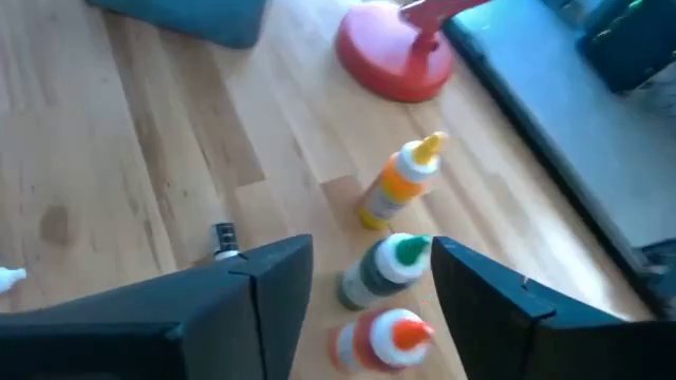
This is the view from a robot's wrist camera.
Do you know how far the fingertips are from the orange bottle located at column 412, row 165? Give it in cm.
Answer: 14
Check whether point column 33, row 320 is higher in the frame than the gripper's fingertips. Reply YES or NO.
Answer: NO
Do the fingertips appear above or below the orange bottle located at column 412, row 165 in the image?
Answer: below
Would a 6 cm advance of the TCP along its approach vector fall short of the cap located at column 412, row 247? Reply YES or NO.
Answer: YES
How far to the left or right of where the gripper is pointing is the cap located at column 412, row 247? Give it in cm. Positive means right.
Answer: 3
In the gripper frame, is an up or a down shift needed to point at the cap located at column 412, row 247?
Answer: down
